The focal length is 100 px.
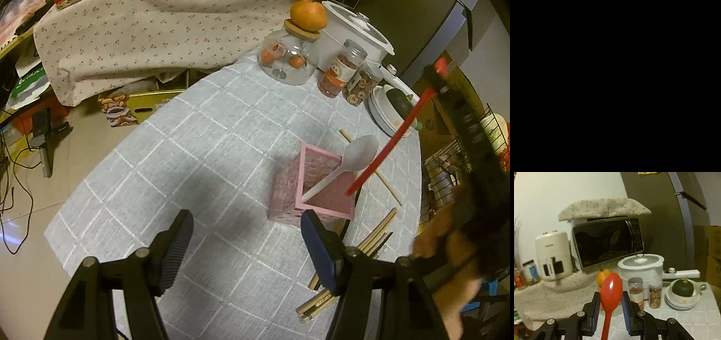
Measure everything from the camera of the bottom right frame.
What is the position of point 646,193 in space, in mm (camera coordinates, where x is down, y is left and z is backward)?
(-553, -253, -741)

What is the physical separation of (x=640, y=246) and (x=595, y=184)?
0.77 m

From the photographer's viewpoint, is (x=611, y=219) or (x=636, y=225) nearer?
(x=611, y=219)

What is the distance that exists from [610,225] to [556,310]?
24.82 inches

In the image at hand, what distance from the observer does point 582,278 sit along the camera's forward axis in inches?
22.71

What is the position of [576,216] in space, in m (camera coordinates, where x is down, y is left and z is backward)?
(-0.202, 0.199, -0.450)

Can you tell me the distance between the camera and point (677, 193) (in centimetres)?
50.2

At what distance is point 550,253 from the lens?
494 millimetres

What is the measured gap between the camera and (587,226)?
530 mm

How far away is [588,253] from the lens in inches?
21.54

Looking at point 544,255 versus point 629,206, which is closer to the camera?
point 544,255

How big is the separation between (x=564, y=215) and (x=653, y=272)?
1.577 ft

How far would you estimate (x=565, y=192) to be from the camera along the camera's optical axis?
0.71 metres

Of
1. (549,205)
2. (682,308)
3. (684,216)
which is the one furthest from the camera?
(549,205)

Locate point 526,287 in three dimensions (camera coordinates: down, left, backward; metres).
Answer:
(0.179, 0.580, -0.428)

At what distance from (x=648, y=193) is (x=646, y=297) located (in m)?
0.79

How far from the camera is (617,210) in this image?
23.18 inches

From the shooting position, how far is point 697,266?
60.5 centimetres

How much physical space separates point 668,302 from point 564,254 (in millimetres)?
613

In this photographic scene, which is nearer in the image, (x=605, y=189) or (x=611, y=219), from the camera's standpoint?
(x=611, y=219)

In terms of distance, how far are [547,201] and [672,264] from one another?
1.18m

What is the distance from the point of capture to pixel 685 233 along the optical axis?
0.56 meters

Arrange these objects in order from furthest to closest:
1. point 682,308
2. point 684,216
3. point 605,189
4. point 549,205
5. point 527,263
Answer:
1. point 605,189
2. point 549,205
3. point 684,216
4. point 527,263
5. point 682,308
